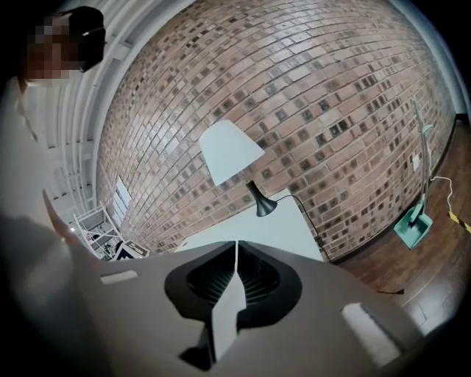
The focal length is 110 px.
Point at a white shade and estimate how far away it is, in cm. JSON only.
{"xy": [228, 149], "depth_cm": 31.6}
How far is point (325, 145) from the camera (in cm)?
39.1
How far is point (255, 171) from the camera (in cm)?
50.9
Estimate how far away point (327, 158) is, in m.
0.41
